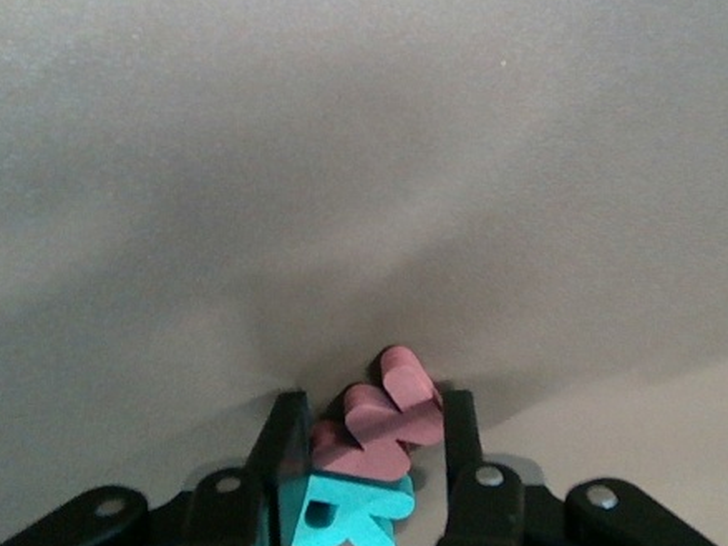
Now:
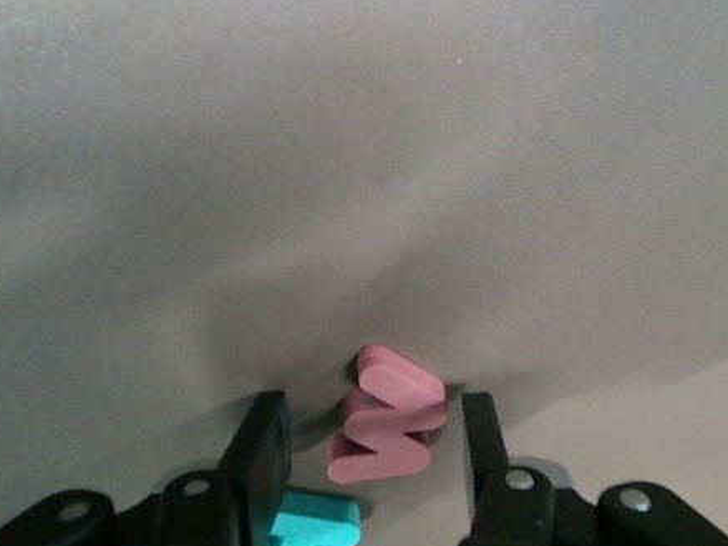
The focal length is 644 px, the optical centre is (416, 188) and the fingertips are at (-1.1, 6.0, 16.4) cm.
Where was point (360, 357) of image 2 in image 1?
[384, 357]
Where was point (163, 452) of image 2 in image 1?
[198, 447]
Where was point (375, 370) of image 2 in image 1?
[397, 368]
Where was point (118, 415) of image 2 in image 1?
[154, 411]
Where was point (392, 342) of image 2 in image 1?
[409, 342]
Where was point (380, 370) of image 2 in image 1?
[401, 369]
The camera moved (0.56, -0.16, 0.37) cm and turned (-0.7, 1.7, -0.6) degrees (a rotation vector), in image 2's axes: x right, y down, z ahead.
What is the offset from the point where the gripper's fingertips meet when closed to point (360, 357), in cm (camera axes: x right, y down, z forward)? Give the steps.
Match in image 1: (384, 357)
Lens distortion: small
Corrected for the turn = (384, 357) rotated by (0.7, -1.7, 0.6) degrees = (363, 348)
Shift in y = 348 - 357 = -9 px, too small to triangulate
Depth by eye ~ 15.3 cm
Right of the camera = (x - centre x) * depth / focal length = (360 - 416) * 15.3 / 644 = -1.3 cm
Down from the camera = (y - centre y) * depth / focal length = (357 - 188) * 15.3 / 644 = 4.0 cm
Offset = (right, down, depth) - fingertips = (-1.3, 4.0, 15.3) - (-1.1, 6.0, 16.4) = (-0.2, -2.0, -1.1) cm
Between the fingers? no
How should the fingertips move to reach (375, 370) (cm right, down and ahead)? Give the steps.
Match in image 1: (397, 368)
Lens distortion: small
Corrected for the turn = (397, 368) rotated by (0.7, -1.7, 0.6) degrees = (376, 359)
Shift in y = 359 - 370 = -11 px
Pixels from centre = 359 - 188 = 171 px
Depth = (focal length * move down - pixels from centre * move ahead) / shift = (644 * (-0.16) - 171 * 0.37) / (-11) = (-103.04 - 63.27) / (-11) = -166.31 / (-11) = 15.1 cm
Right of the camera = (x - centre x) * depth / focal length = (375 - 416) * 15.1 / 644 = -1.0 cm
Down from the camera = (y - centre y) * depth / focal length = (370 - 188) * 15.1 / 644 = 4.3 cm
Offset = (right, down, depth) - fingertips = (-1.0, 4.3, 15.1) - (-1.1, 6.0, 16.4) = (0.1, -1.7, -1.3) cm
Between the fingers? no
